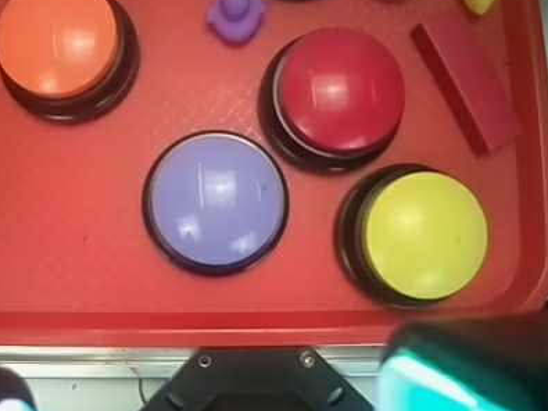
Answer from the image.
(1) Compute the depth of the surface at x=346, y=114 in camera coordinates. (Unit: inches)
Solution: Approx. 10.2 inches.
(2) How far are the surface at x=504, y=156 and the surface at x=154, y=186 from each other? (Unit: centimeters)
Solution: Approx. 22.4 centimeters.
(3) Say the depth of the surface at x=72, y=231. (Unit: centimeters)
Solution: Approx. 26.9 centimeters.
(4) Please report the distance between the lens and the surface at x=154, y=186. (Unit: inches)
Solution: Approx. 9.8 inches.
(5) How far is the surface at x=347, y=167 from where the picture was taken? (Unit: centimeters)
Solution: Approx. 28.1 centimeters.
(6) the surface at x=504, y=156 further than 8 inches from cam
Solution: Yes.
